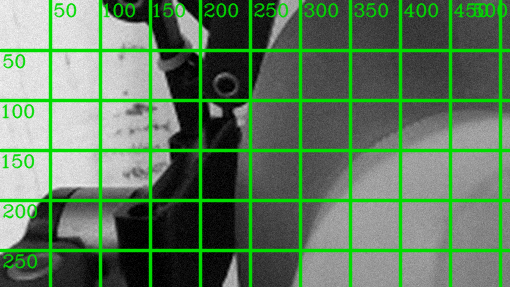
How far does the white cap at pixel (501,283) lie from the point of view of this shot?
1.8 inches
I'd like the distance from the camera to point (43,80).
12.5 inches
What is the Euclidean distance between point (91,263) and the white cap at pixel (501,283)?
2.2 inches
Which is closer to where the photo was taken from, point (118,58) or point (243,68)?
Point (243,68)
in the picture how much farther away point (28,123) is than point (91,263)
9.5 inches
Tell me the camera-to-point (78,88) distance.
12.5 inches
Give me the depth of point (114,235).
3.4 inches
